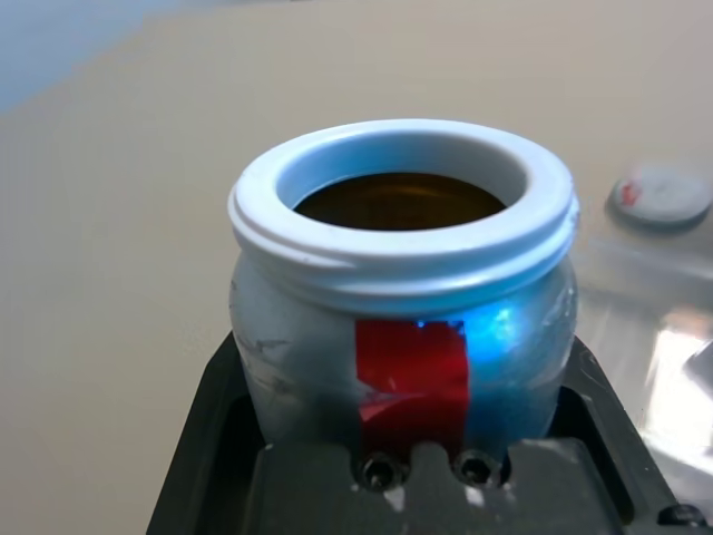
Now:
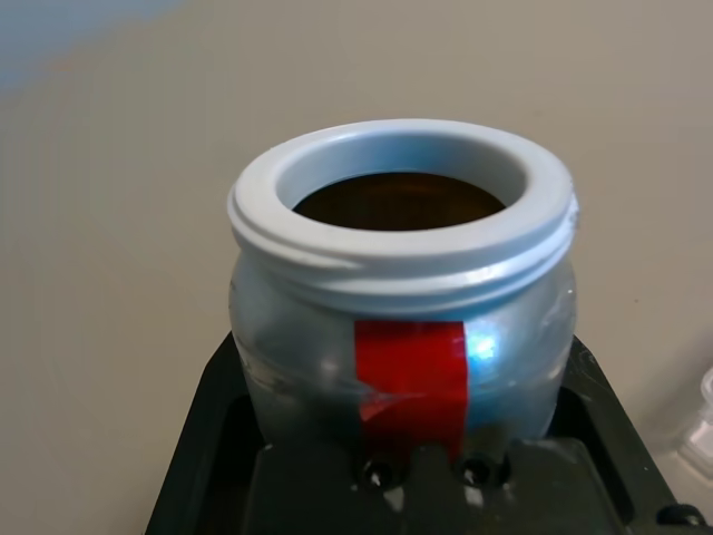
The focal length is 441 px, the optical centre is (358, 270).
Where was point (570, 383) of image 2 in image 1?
on the gripper
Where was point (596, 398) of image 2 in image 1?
on the gripper
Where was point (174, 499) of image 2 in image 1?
on the gripper
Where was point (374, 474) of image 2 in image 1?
on the gripper
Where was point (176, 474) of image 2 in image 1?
on the gripper
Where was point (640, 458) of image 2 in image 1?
on the gripper
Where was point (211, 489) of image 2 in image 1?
on the gripper
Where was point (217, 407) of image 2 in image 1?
on the gripper
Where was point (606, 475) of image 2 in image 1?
on the gripper
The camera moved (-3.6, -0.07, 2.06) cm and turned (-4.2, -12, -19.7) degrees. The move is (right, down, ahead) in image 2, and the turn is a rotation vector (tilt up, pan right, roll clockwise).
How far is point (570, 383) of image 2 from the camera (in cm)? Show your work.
Same point in image 1: it moves with the camera, so can't triangulate
Estimated depth ≈ 8.2 cm
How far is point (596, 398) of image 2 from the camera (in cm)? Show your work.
Same point in image 1: it moves with the camera, so can't triangulate
Estimated depth ≈ 7.9 cm
